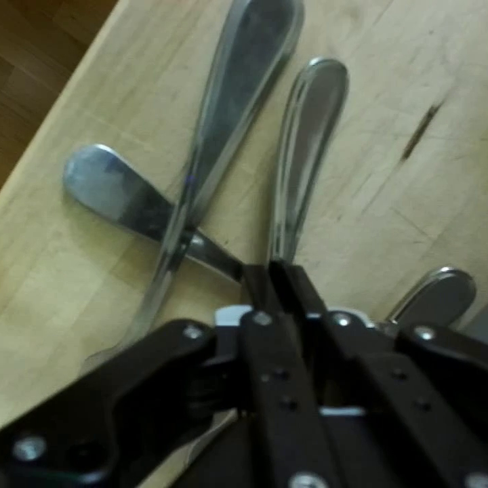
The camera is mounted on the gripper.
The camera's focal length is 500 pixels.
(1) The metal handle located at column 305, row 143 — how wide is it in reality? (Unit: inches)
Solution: roughly 0.6 inches
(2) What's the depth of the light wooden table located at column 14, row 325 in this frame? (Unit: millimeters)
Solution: roughly 178 millimeters
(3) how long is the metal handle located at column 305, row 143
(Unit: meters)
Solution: roughly 0.064 meters
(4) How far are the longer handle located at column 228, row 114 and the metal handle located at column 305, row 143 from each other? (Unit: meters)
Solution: roughly 0.027 meters
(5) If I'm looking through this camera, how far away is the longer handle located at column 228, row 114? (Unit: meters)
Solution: roughly 0.155 meters
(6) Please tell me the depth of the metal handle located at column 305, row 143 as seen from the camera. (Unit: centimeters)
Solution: roughly 15.9 centimeters
